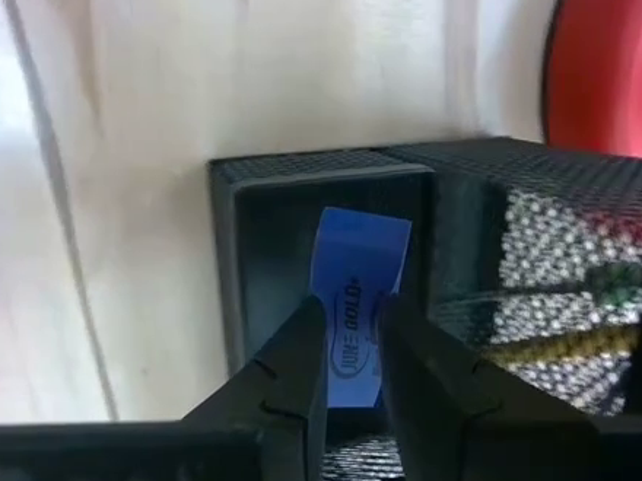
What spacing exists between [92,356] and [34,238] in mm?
39

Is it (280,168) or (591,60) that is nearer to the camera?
(280,168)

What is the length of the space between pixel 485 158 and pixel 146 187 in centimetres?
9.6

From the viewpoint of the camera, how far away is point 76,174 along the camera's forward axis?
4.89 inches

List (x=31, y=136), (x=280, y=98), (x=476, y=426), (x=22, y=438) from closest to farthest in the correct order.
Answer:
(x=22, y=438), (x=476, y=426), (x=31, y=136), (x=280, y=98)

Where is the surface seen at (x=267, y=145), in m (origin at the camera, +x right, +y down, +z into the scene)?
(-0.016, -0.028, 0.141)

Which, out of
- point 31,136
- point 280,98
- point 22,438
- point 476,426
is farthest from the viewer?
point 280,98

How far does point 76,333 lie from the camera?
0.137 m

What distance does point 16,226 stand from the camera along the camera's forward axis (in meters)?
0.123

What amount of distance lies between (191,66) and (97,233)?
0.053 m

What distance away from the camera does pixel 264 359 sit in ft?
0.240

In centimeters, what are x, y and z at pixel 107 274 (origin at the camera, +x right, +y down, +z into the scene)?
(-6.1, 1.0, 13.5)

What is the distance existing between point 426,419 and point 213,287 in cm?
8.9

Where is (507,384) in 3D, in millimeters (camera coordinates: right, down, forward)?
(27, 21, 68)

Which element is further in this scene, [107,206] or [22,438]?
[107,206]

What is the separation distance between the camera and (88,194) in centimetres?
12.7

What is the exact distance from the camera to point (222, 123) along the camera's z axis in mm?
134

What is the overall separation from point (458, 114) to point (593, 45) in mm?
47

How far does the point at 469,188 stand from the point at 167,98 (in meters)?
0.084

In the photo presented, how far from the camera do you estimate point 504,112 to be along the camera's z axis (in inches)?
6.62

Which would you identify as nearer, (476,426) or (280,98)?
(476,426)

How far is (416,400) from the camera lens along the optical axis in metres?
0.081

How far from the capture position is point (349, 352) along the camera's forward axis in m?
0.106
